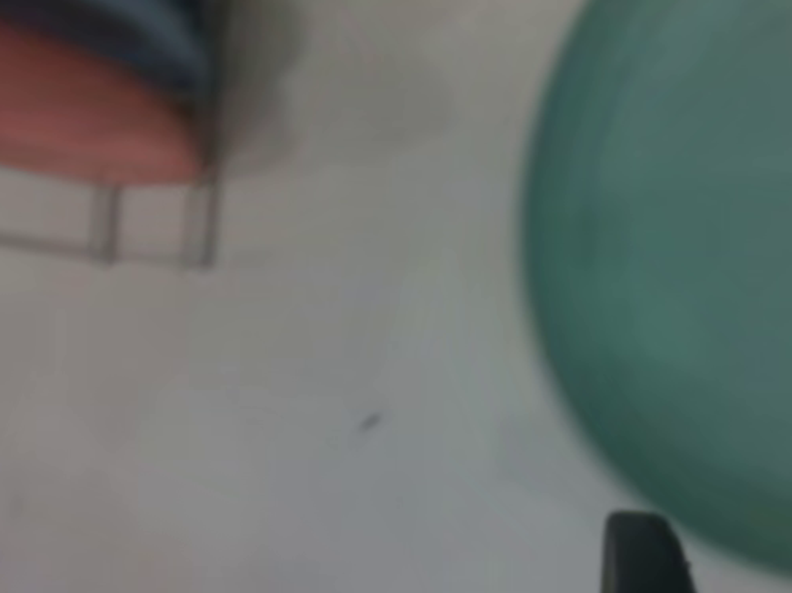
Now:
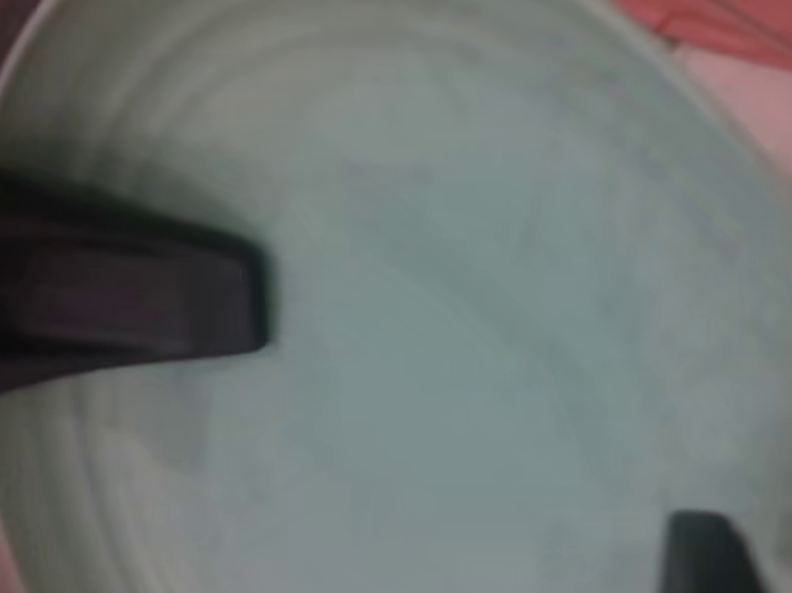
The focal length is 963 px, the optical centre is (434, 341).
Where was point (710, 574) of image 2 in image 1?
on the gripper
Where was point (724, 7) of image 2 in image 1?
[87, 166]
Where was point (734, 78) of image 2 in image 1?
[140, 206]
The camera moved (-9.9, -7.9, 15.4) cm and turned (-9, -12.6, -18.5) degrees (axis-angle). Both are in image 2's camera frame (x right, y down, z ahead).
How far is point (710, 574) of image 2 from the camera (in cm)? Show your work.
In image 1: it moves with the camera, so can't triangulate
Estimated depth ≈ 10.6 cm
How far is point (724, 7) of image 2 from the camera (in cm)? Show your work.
In image 1: (87, 166)
Lens distortion: small
With the camera's turn undone = (87, 166) rotated by (9, 12.6, 18.5) degrees = (395, -52)
Shift in x = 395 − 724 = -329 px
Pixels from centre = 395 − 434 = -39 px
Depth = (focal length × move right − pixels from centre × move ahead) ÷ shift = (963 × (-9.9) − (-39) × 15.4) ÷ (-329) = (-9533.7 − (-600.6)) ÷ (-329) = -8933.1 ÷ (-329) = 27.2 cm
